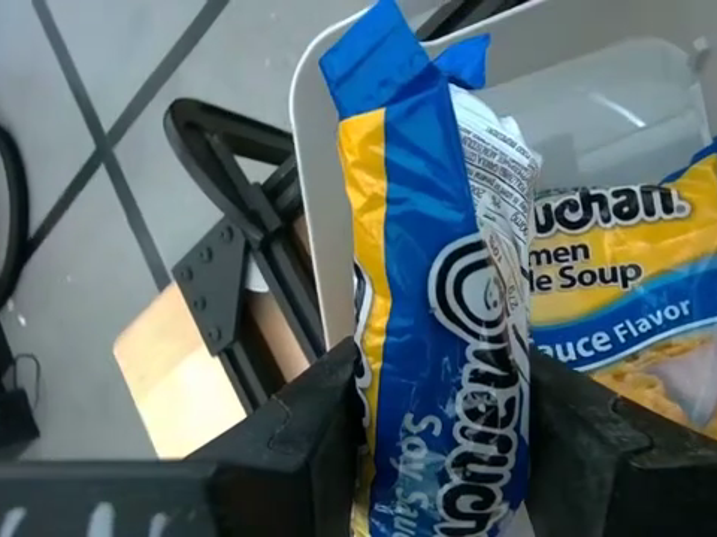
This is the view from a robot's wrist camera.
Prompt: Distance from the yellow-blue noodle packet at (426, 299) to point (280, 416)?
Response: Best guess: 2.7 cm.

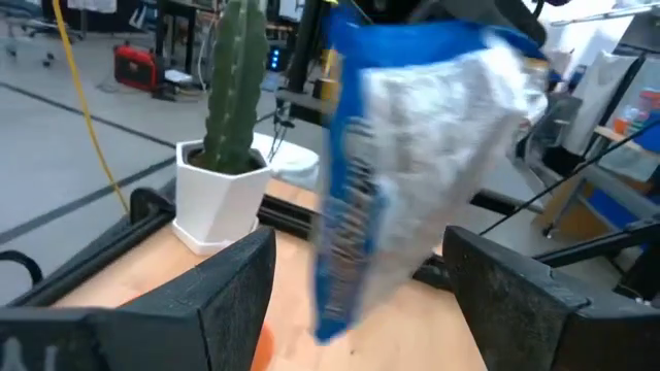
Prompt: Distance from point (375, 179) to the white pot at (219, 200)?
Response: Best guess: 38.7 cm.

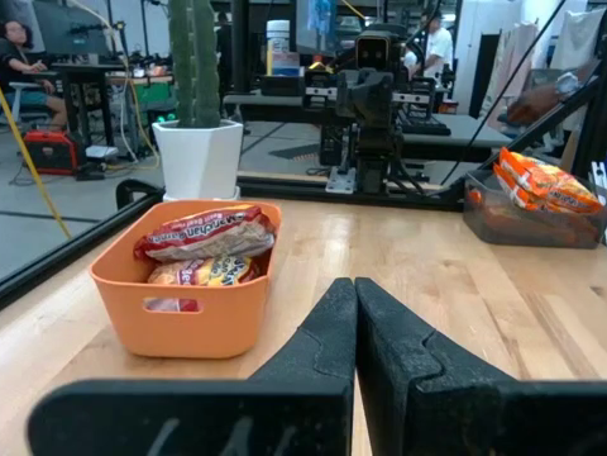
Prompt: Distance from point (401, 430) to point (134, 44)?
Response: Best guess: 585.1 cm.

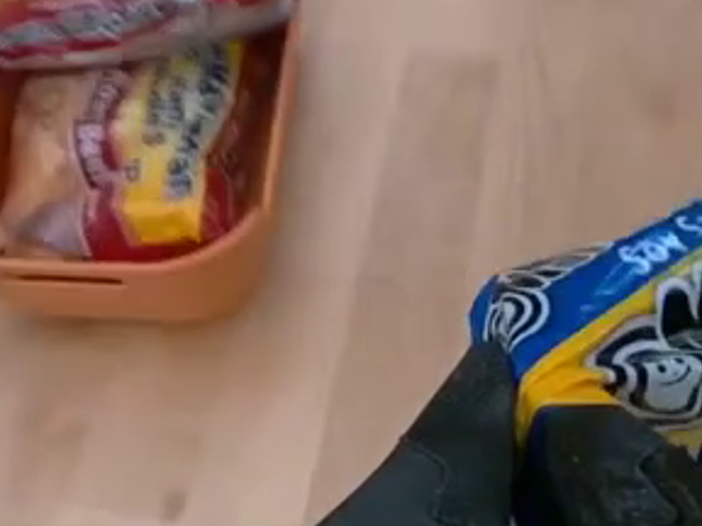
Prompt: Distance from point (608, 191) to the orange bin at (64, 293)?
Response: Best guess: 24.0 cm.

